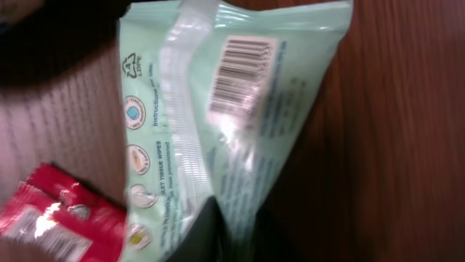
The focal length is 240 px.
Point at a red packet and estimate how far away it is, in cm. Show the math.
Pixel: (59, 217)
Opposite edges: (14, 195), (122, 241)
Apparent span = √((122 - 14)² + (241 - 195)²) = 117 px
True span ≈ 5.3 cm
Depth = focal length × true span / apparent span = 240 × 5.3 / 117 = 10.9 cm
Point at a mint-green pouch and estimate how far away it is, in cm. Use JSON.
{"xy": [225, 64], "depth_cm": 11.0}
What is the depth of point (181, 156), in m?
0.11
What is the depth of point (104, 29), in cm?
11.9
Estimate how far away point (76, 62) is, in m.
0.12
